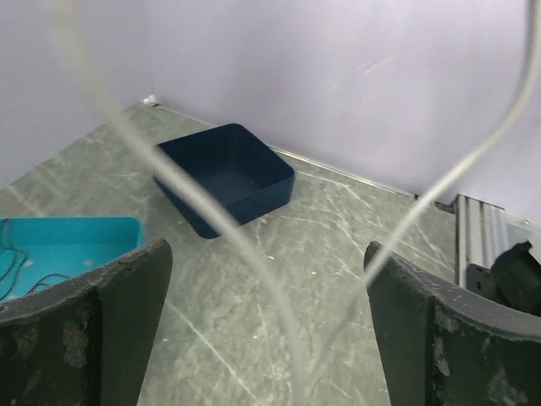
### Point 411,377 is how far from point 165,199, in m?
Close to 0.557 metres.

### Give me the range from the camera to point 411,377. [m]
I'd estimate 0.096 metres.

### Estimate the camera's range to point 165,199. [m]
0.609 metres.

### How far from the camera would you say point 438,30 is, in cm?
56.6 centimetres from the camera.

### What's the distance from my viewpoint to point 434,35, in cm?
Close to 57.3 centimetres.

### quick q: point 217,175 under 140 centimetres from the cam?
yes

